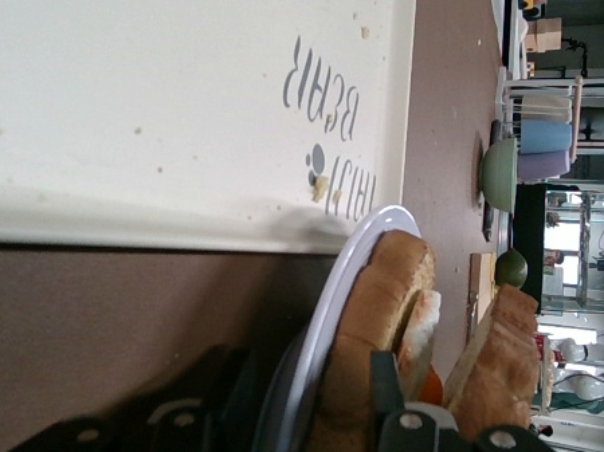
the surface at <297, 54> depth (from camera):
20.3 centimeters
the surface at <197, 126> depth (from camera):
14.9 centimeters
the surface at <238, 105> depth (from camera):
16.7 centimeters
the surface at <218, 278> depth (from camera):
16.6 centimeters
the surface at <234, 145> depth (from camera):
16.6 centimeters
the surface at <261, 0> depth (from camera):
17.4 centimeters
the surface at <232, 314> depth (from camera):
17.6 centimeters
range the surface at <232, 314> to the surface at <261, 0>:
10.6 centimeters
